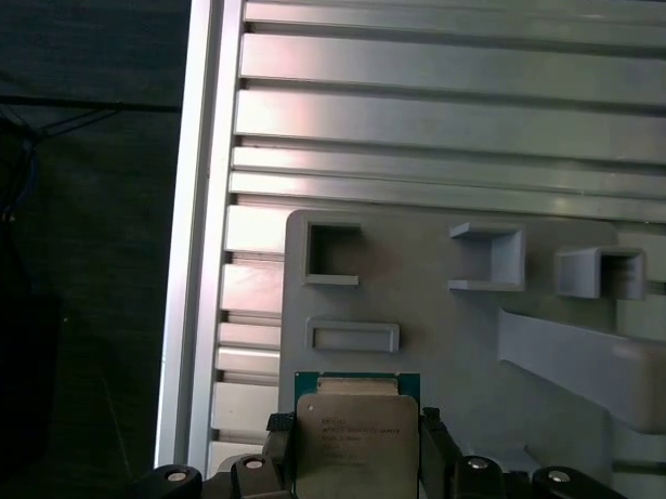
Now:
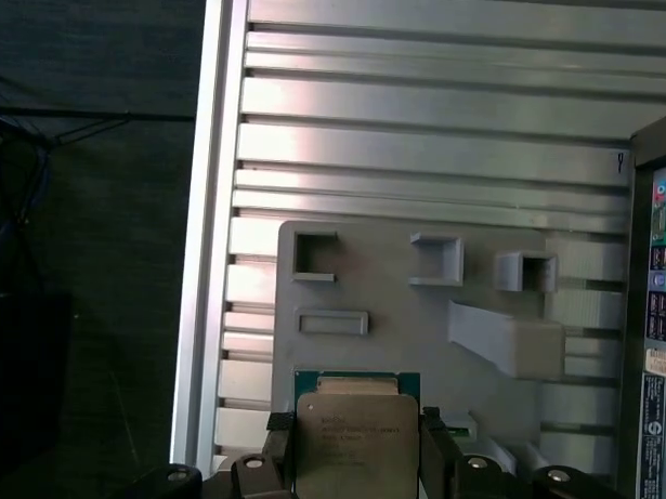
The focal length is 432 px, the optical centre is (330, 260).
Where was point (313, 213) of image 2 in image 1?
[329, 201]
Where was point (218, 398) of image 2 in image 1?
[211, 430]
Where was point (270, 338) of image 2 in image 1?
[276, 355]
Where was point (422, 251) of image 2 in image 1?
[466, 248]
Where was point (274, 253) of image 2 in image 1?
[281, 250]
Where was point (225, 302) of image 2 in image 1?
[220, 310]
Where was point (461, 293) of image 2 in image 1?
[513, 300]
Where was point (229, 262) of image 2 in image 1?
[224, 261]
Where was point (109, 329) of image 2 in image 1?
[101, 333]
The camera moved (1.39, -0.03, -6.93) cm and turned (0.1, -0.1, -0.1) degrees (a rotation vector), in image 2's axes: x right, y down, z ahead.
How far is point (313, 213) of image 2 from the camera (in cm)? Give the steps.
In image 1: (329, 201)
Lens distortion: small
Corrected for the turn = (329, 201) rotated by (-0.1, 0.1, 0.1) degrees = (330, 202)
Disparity in x = 330 - 313 = 17 px
Pixels from centre = 330 - 330 = 0 px
Depth = (focal length * move right - pixels from centre * move ahead) / disparity = (432 * 1.39 - 0 * (-6.93)) / 17 = (600.48 - 0) / 17 = 600.48 / 17 = 35.3 cm
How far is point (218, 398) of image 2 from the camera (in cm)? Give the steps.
In image 1: (211, 430)
Lens distortion: small
Corrected for the turn = (211, 430) rotated by (-0.1, 0.1, 0.1) degrees = (211, 431)
Disparity in y = 431 - 398 = 33 px
Pixels from centre = 431 - 260 = 171 px
Depth = (focal length * move down - pixels from centre * move ahead) / disparity = (432 * (-0.03) - 171 * (-6.93)) / 33 = (-12.96 - (-1185.03)) / 33 = 1172.07 / 33 = 35.5 cm
